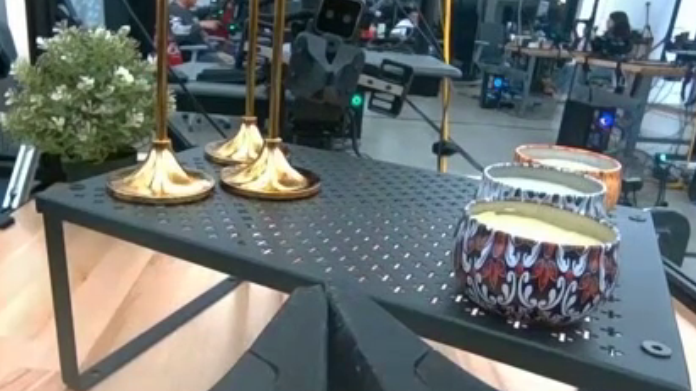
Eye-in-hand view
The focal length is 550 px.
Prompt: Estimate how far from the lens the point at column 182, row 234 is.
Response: 268mm

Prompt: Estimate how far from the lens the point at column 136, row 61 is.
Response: 577mm

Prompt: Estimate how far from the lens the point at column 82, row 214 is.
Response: 287mm

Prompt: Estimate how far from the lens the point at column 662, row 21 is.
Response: 4571mm

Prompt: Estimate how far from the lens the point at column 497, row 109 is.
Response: 5450mm

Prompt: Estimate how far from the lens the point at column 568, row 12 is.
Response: 4780mm

